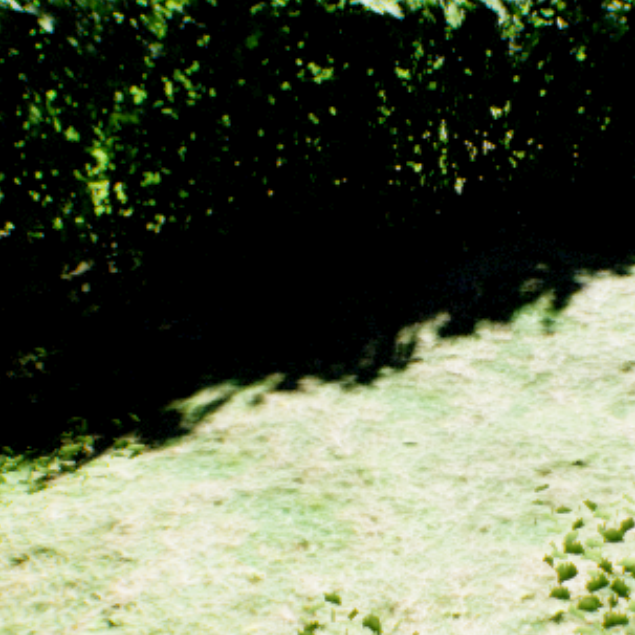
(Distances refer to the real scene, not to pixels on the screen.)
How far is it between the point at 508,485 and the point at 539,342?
1.77 m

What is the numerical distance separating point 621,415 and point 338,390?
1.97 m

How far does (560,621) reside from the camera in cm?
267

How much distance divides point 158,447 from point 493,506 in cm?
216

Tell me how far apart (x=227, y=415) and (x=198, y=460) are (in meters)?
0.44

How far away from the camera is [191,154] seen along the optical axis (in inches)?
246

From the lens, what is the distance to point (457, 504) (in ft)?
11.8

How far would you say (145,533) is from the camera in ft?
11.5

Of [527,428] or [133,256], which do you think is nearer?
[527,428]

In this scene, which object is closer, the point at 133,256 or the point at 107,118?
the point at 107,118

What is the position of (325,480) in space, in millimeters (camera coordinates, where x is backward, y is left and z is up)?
(-3860, -52, -971)

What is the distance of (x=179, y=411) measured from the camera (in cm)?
473

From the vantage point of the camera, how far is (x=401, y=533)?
3380 mm

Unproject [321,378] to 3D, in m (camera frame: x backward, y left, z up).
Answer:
(-4.96, -0.05, -0.48)

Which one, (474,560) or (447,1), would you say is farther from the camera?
(447,1)

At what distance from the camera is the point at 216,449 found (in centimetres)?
429

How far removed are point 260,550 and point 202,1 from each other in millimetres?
4212

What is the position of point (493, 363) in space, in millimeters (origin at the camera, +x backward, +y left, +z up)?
(-5017, -1351, -371)

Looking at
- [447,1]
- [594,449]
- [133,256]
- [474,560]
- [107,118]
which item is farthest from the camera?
[133,256]

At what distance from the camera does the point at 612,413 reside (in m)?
4.26

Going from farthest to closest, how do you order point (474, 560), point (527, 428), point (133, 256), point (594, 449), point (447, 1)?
1. point (133, 256)
2. point (447, 1)
3. point (527, 428)
4. point (594, 449)
5. point (474, 560)

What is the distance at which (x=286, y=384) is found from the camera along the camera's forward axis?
487 cm

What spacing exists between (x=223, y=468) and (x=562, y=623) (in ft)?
7.20
